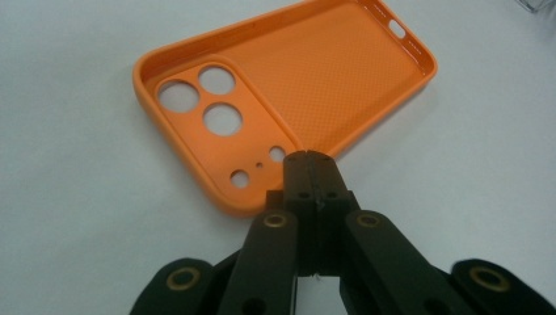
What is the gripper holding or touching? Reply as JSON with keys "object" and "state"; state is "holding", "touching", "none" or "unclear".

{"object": "phone case", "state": "unclear"}

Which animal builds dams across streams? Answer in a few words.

The beaver

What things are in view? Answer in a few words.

Orange phone case, black gripper, white surface, partly visible clear object

Estimate depth: the case at 328,84. Roughly is fine. Reply in plain English.

Relative to the camera, the case at 328,84 sits at a depth of 0.14 m.

Of pixel 485,198 and pixel 81,100, is the latter farther from the camera?

no

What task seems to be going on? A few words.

Possibly picking up or handling a phone case

What is the depth value of pixel 47,196? Roughly is fine. Reply in plain English.

The camera sees pixel 47,196 at a depth of 0.10 m.

Depth estimate for pixel 445,87, please. Roughly is fine. Reply in plain English.

The range from the camera to pixel 445,87 is 0.18 m.

